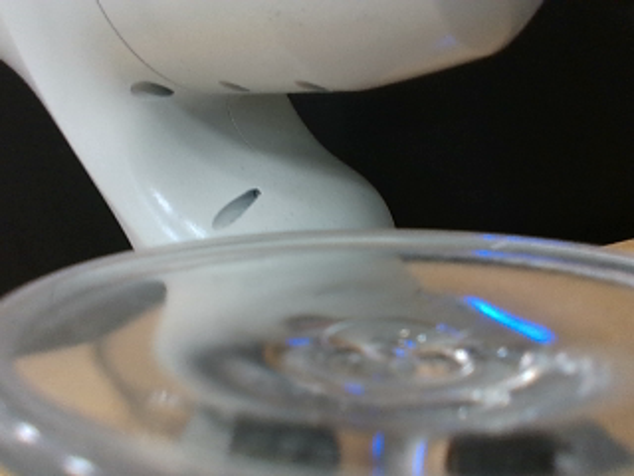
Please report the distance between the lens and pixel (555, 60).
(A) 15.5 inches (B) 23.6 inches (C) 36.0 inches
Answer: (B)
Taking depth into account, what's the distance between pixel (589, 229) and pixel (389, 157)?
(A) 9.9 inches (B) 15.8 inches
Answer: (A)
how about pixel (226, 82), is it farther than 4 inches from the camera
(A) No (B) Yes
Answer: (B)
Pixel (337, 32) further away than pixel (389, 157)?
(A) Yes (B) No
Answer: (B)
Verify: pixel (203, 80) has smaller depth from the camera than pixel (589, 229).
(A) Yes (B) No
Answer: (A)
Please tell me the depth of pixel (597, 30) as seen from the camera.
(A) 54.9 inches (B) 15.3 inches (C) 23.4 inches (D) 35.9 inches
Answer: (C)
